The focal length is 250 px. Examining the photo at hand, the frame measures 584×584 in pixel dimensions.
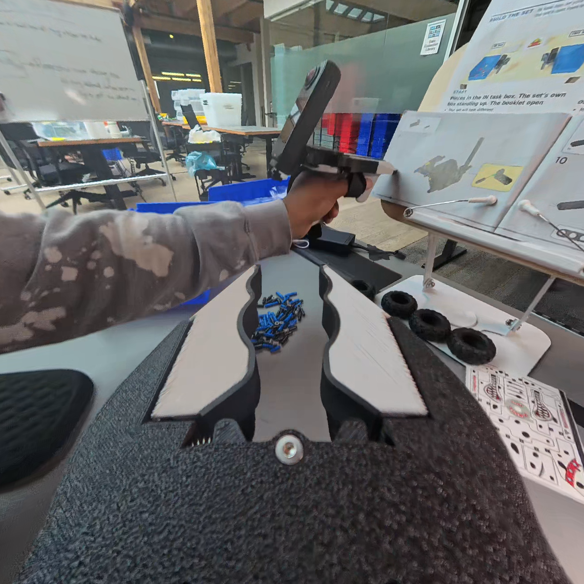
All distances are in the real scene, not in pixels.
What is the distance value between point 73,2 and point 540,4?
248.5 centimetres

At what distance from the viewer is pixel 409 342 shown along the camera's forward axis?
84 mm

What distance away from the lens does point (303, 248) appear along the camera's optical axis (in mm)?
619

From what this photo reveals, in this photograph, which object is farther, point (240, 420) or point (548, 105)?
point (548, 105)

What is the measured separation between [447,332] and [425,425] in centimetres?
35.1

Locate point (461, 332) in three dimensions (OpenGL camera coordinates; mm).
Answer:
(240, -57, -346)

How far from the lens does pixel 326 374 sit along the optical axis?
0.073 m

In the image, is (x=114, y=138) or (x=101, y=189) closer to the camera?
(x=114, y=138)

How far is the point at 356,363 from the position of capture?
0.076m

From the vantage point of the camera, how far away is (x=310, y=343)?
368 millimetres

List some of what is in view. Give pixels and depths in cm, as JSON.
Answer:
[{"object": "blue bin", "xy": [246, 192], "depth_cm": 77.2}, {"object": "sticker sheet", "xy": [524, 420], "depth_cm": 27.4}, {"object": "booklet", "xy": [474, 164], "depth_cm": 30.3}]

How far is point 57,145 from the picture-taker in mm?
2050

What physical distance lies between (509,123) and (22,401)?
63.4cm

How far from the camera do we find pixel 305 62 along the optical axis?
14.901ft

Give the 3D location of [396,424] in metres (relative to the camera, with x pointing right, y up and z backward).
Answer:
(0.026, -0.033, -0.060)

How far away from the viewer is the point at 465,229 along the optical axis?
0.292m

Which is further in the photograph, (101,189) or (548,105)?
(101,189)

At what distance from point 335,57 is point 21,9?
13.958ft
